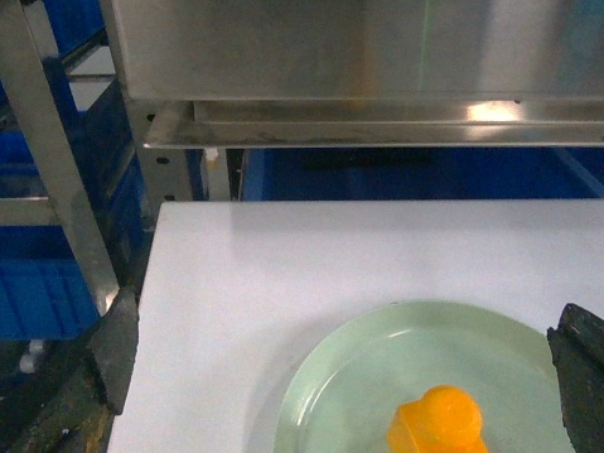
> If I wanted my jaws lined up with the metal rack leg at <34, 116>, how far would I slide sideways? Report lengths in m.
0.226 meters left
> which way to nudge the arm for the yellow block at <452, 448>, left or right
Right
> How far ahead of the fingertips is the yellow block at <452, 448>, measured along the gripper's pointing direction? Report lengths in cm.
About 5.6 centimeters
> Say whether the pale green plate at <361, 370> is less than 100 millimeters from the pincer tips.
Nope
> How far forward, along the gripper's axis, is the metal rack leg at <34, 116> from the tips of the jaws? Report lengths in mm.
About 338 millimeters
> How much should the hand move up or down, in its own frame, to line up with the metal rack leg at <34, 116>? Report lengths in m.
0.074 meters down
